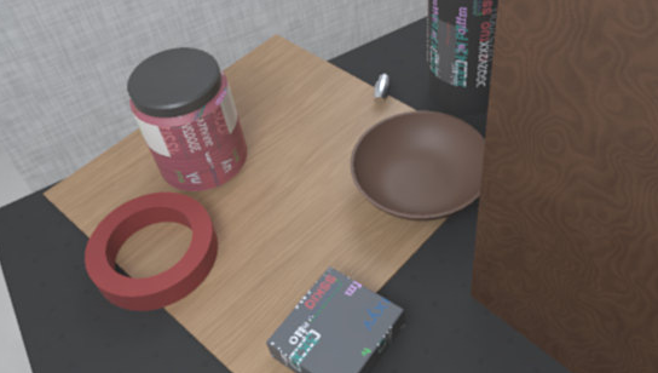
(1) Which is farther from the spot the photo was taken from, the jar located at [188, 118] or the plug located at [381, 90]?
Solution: The plug
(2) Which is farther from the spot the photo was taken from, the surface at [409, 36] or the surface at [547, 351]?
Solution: The surface at [409, 36]
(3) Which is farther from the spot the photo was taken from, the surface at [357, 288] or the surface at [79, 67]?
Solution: The surface at [79, 67]
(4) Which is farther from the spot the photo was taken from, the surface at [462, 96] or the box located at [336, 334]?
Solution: The surface at [462, 96]
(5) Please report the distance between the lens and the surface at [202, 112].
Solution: About 588mm
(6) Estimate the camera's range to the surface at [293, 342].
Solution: About 518mm
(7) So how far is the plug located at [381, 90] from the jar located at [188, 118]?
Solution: About 218mm
